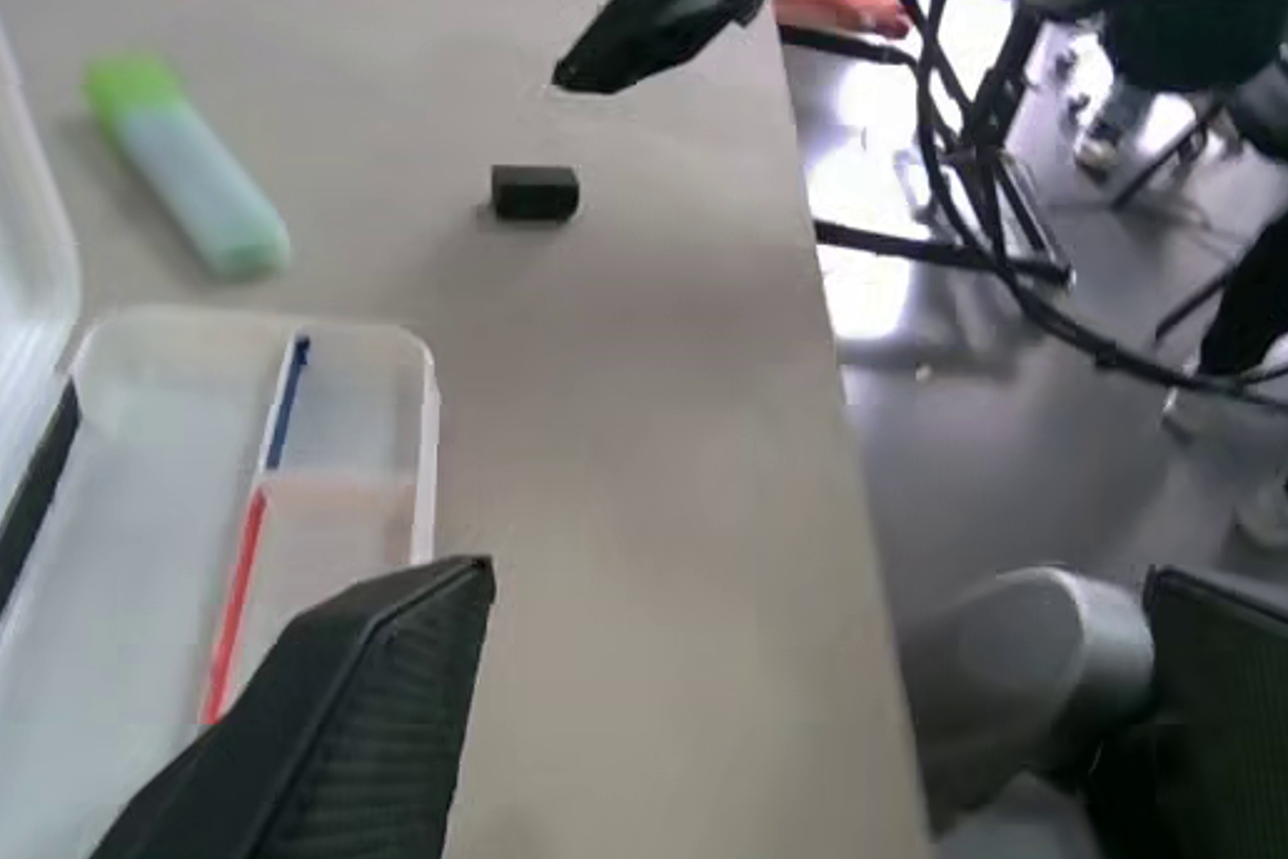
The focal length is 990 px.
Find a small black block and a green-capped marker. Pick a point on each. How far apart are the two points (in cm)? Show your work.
Small black block: at (537, 193), depth ≈ 34.2 cm
Green-capped marker: at (188, 161), depth ≈ 31.1 cm
Difference across the image ≈ 10.6 cm
Depth difference = 34.2 − 31.1 = 3.1 cm
Distance = √(difference across the image² + depth difference²) = √(10.6² + 3.1²) = 11.0 cm
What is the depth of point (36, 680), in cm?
18.6
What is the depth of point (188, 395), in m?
0.245
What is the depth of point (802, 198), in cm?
39.9
